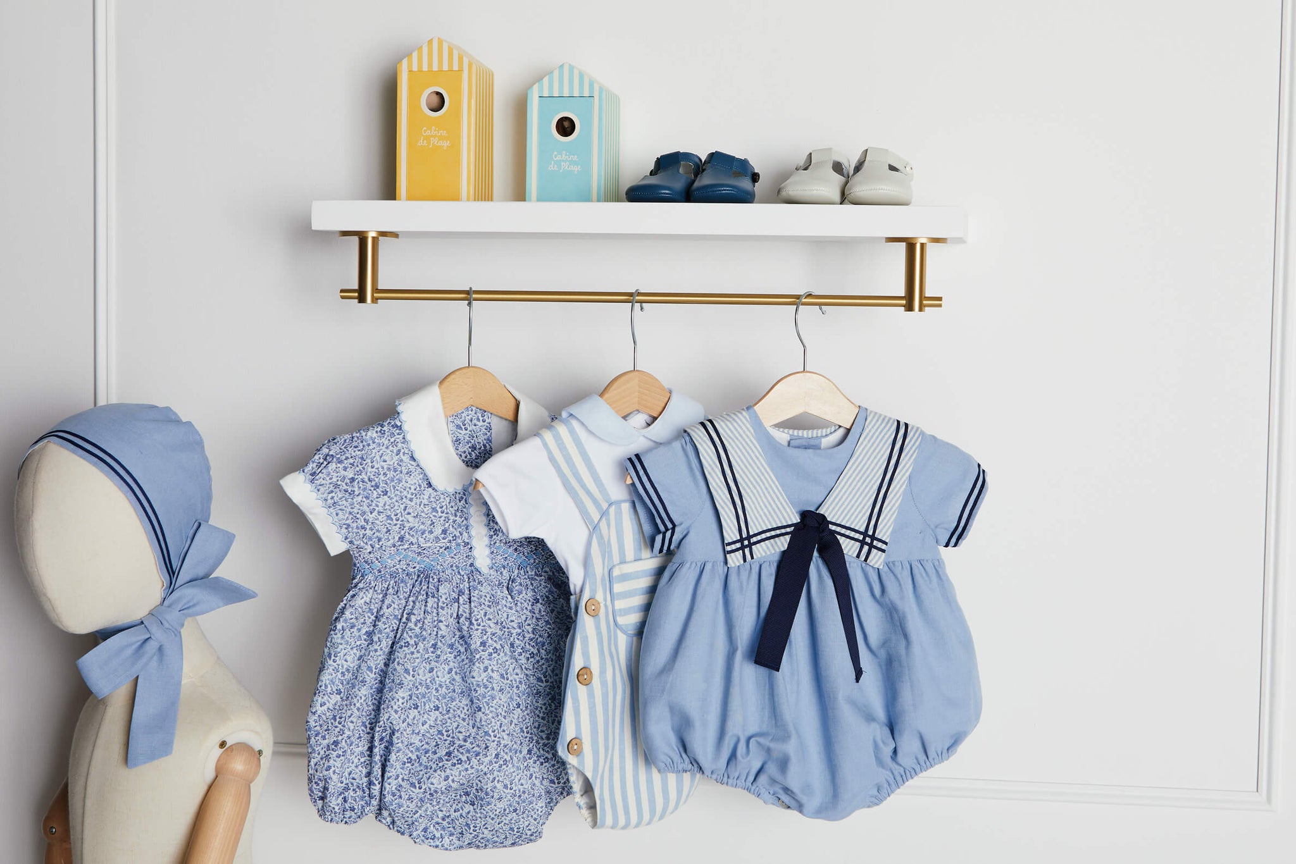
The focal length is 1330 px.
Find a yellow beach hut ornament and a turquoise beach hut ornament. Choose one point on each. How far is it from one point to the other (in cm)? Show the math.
Yellow beach hut ornament: at (445, 124), depth ≈ 133.2 cm
Turquoise beach hut ornament: at (572, 139), depth ≈ 133.5 cm
Offset across the image ≈ 12.8 cm
Depth offset = 133.5 - 133.2 = 0.3 cm
Straight-line distance = √(offset across the image² + depth offset²) = √(12.8² + 0.3²) = 12.8 cm
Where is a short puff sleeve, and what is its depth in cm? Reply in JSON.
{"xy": [948, 490], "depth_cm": 128.8}
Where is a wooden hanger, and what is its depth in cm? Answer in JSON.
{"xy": [805, 393], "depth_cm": 130.7}
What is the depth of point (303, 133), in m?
1.442
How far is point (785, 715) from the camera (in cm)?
123.6
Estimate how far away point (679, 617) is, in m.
1.256
